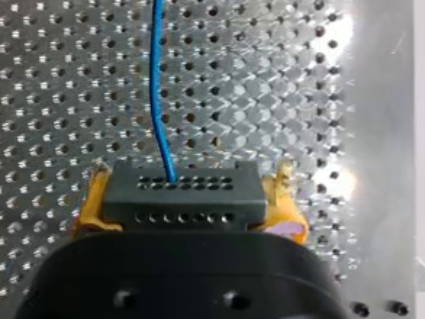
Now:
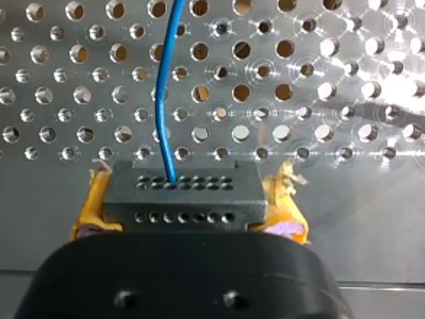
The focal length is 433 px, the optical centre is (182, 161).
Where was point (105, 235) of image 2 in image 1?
on the gripper
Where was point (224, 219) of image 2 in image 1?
moved
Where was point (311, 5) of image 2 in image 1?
hidden
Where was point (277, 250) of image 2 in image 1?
on the gripper
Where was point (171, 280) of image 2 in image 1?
on the gripper
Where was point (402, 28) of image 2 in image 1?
hidden
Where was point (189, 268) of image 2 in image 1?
on the gripper
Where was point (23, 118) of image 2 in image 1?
out of view
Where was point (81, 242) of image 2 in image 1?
on the gripper
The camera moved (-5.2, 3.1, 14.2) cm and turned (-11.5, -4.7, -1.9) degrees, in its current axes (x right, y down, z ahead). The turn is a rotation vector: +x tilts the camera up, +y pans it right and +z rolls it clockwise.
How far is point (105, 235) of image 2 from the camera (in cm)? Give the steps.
Same point in image 1: it moves with the camera, so can't triangulate
Depth by eye ≈ 8.8 cm
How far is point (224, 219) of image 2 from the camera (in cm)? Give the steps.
Same point in image 1: it moved, so can't triangulate
Depth by eye ≈ 11.5 cm
